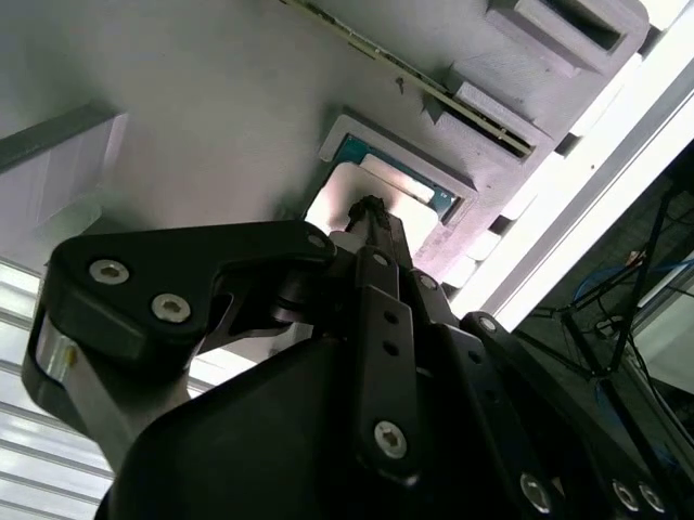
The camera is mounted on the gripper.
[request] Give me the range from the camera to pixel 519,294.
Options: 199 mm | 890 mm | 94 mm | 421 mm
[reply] 199 mm
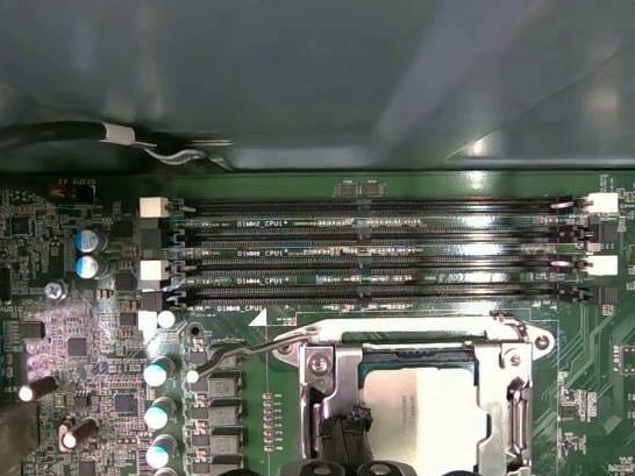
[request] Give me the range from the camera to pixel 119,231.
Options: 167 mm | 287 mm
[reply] 167 mm
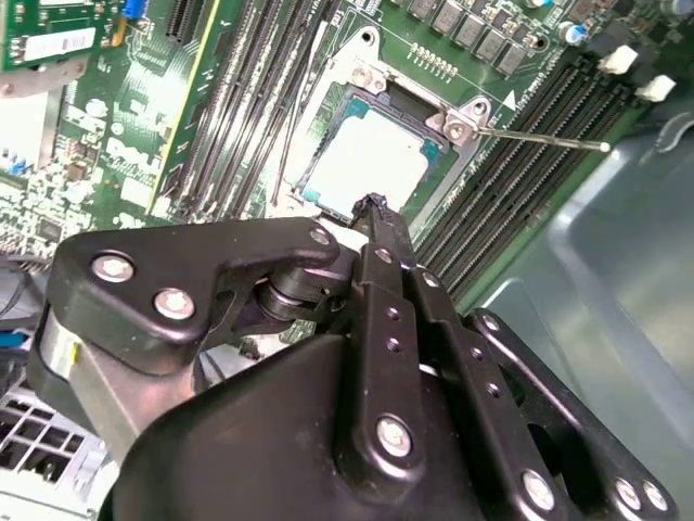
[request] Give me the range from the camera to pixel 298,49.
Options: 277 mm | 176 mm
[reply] 176 mm
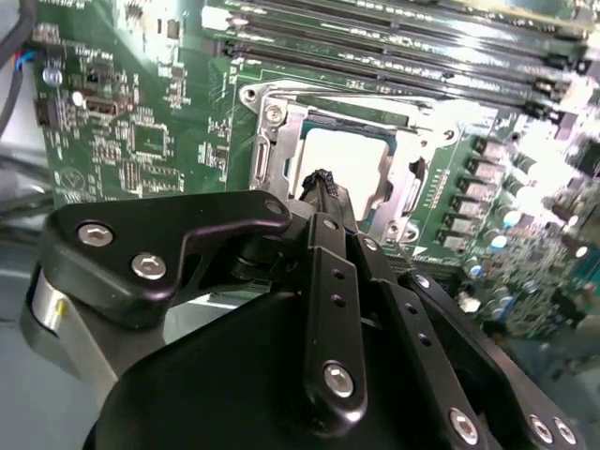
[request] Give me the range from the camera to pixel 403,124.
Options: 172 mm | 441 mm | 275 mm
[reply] 172 mm
